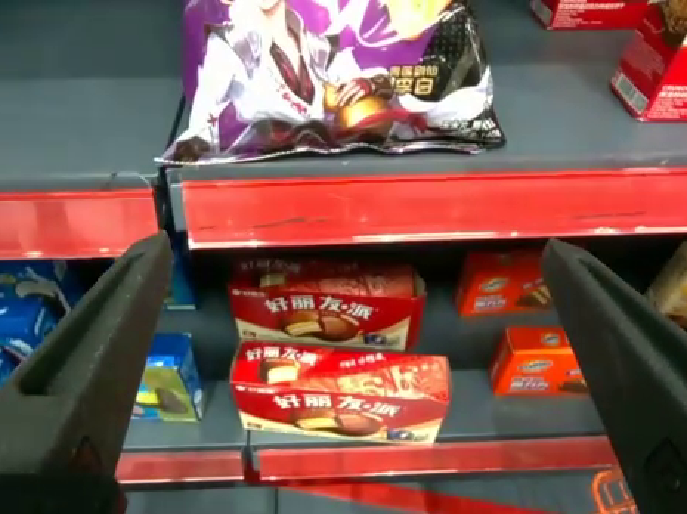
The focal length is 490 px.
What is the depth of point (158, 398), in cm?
59.6
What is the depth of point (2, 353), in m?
0.568
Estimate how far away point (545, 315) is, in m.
0.743
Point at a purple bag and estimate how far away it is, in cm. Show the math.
Position in the image: (336, 74)
Endpoints: (186, 82), (490, 73)
Span in the image = sqrt((490 - 186)**2 + (82 - 73)**2) = 304 px
Physical span ~ 16.9 cm
Distance from the camera = focal length * physical span / span in the image = 490 * 16.9 / 304 = 27.2 cm
